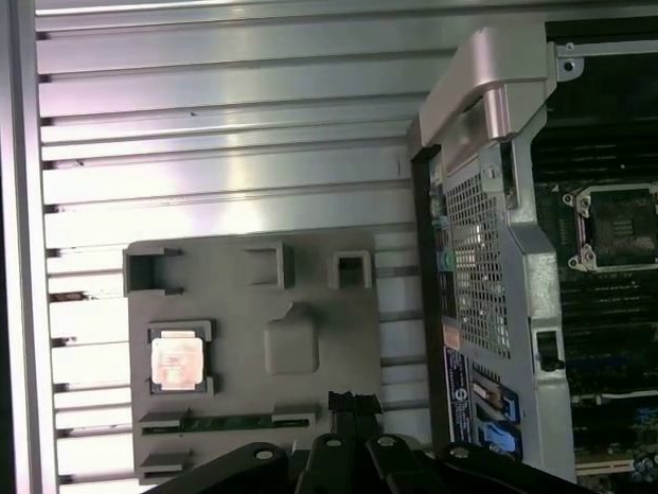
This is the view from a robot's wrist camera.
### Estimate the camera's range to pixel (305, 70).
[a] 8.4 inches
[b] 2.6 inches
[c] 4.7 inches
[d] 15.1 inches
[d]

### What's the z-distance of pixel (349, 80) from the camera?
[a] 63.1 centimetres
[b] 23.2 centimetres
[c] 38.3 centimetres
[c]

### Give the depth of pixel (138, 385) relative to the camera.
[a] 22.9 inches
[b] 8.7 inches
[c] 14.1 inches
[c]

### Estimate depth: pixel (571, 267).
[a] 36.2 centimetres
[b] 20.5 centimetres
[a]

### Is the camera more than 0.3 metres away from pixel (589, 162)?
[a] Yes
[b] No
[a]

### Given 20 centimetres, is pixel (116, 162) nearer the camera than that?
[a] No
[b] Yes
[a]

